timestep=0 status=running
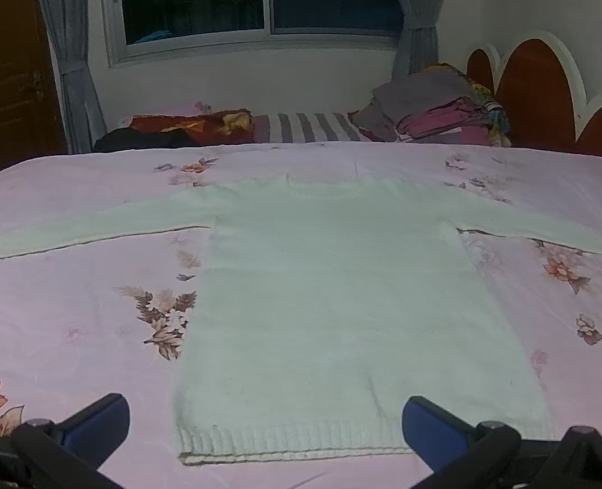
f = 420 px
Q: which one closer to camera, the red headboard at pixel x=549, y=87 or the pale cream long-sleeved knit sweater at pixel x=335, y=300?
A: pale cream long-sleeved knit sweater
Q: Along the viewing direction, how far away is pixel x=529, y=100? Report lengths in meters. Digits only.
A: 1.57
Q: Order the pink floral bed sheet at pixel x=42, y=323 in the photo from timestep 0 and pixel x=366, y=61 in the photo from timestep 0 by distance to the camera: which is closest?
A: pink floral bed sheet at pixel x=42, y=323 in the photo from timestep 0
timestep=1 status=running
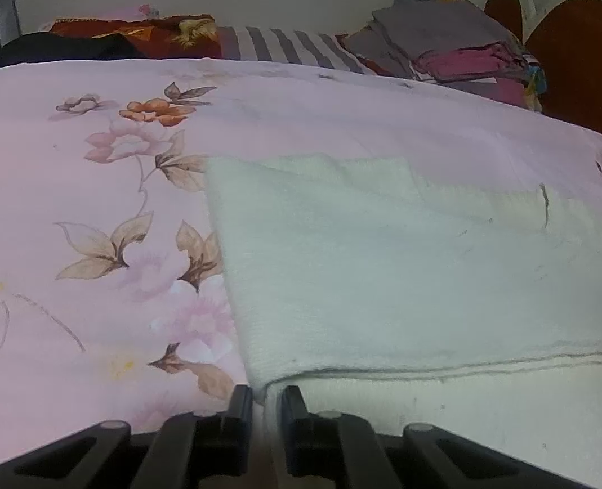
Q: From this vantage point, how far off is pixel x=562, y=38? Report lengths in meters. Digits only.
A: 1.22
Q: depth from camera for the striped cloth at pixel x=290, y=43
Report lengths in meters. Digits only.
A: 1.46
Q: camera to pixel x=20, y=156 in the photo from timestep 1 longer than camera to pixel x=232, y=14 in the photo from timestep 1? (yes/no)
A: no
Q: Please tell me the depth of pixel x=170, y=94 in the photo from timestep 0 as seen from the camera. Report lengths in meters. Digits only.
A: 2.10
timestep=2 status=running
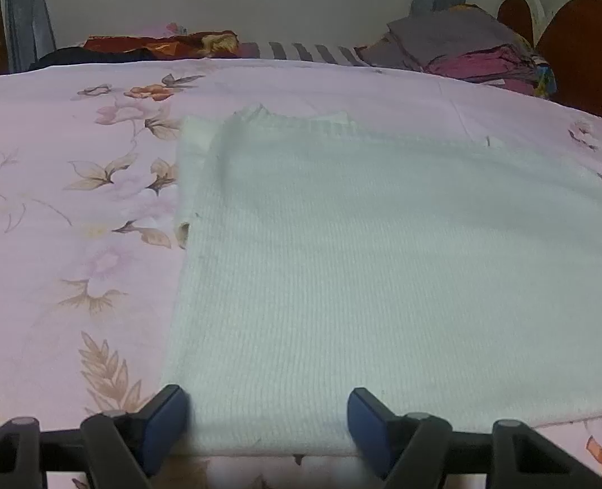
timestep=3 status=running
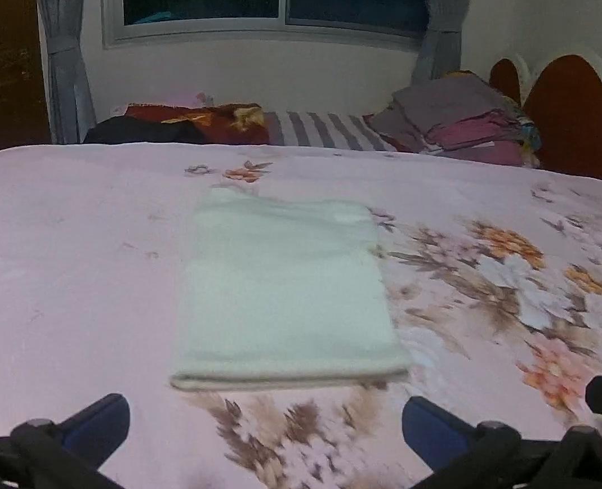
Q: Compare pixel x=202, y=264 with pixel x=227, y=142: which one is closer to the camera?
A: pixel x=202, y=264
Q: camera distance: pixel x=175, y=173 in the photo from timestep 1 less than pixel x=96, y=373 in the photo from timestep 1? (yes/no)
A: no
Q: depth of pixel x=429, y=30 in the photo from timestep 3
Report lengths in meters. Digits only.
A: 1.87
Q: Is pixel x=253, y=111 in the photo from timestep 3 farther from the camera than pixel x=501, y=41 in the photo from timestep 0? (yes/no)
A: no
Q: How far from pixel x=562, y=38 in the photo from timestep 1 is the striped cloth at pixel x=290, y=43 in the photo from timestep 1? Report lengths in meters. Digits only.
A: 1.05
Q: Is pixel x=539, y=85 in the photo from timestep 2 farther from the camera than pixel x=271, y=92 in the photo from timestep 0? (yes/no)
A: no
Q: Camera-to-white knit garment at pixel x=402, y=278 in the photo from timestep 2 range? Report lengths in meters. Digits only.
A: 0.21
